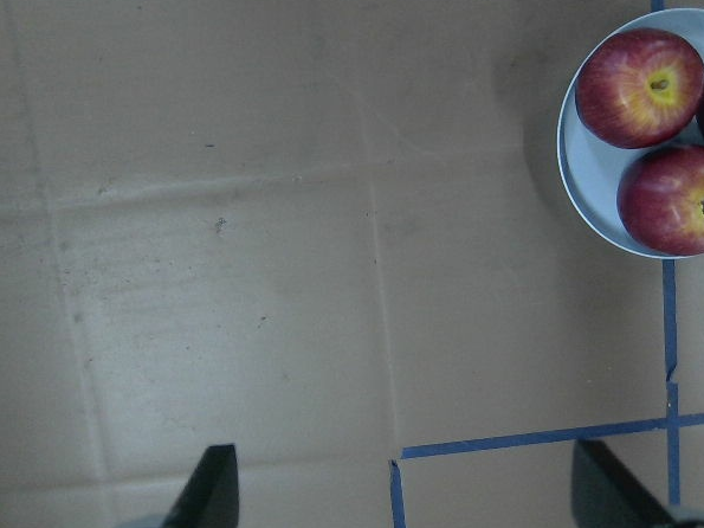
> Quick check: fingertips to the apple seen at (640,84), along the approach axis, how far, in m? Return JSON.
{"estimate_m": 0.208}
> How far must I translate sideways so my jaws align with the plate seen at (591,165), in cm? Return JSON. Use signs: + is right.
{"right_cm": 16.1}
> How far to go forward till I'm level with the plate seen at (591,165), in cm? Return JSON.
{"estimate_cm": 27.2}
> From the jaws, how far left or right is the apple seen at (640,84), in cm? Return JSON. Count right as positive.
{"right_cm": 16.5}
